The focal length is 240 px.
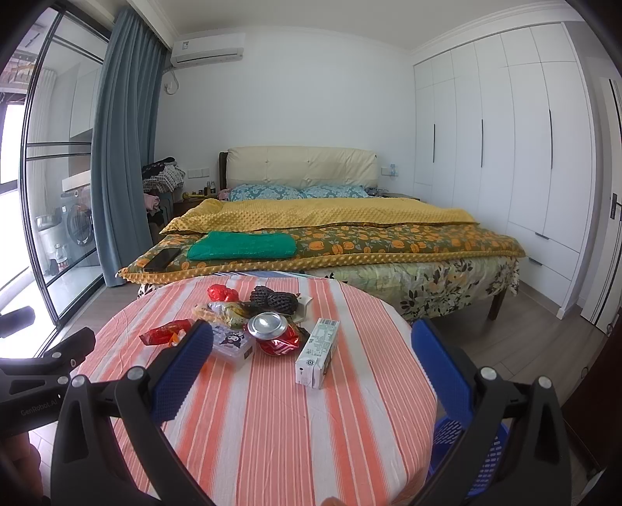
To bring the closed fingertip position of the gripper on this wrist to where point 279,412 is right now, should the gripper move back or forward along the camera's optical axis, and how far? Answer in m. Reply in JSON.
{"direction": "forward", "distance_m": 0.146}

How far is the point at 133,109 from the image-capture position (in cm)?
126.4

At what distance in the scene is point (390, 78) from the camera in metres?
2.324

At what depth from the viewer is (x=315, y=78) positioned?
7.276 ft

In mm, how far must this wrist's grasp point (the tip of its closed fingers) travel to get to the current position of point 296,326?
311

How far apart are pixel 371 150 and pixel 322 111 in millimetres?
752

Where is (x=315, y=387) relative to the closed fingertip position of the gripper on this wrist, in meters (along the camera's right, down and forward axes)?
(0.005, 0.157, 0.189)

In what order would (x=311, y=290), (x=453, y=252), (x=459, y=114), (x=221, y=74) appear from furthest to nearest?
(x=221, y=74) > (x=459, y=114) > (x=453, y=252) > (x=311, y=290)

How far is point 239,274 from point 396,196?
8.013 feet

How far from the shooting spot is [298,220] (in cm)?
112.6

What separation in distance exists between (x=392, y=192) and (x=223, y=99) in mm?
2341

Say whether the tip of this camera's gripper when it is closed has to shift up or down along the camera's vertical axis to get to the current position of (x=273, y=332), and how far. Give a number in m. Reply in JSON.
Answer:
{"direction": "down", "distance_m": 0.082}

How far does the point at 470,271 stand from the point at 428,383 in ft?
2.512

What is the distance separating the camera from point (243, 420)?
10.05 inches

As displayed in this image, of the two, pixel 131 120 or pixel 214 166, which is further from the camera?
pixel 214 166

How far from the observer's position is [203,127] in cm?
220.6

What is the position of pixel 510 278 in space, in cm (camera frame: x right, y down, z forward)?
(110.4, 12.2, 98.3)

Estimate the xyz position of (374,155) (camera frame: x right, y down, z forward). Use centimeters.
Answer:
(73.9, -117.0, 253.9)

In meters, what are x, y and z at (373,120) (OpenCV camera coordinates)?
(0.757, -1.663, 2.508)

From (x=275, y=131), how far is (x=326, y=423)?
2.696 meters

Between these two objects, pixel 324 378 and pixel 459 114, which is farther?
pixel 459 114

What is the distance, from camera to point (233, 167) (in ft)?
7.531

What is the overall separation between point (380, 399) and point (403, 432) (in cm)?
6.7

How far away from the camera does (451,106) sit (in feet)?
6.272

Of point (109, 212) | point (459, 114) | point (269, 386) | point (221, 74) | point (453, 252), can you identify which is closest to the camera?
point (269, 386)

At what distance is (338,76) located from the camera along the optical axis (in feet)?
7.356

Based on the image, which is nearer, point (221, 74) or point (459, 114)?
point (459, 114)
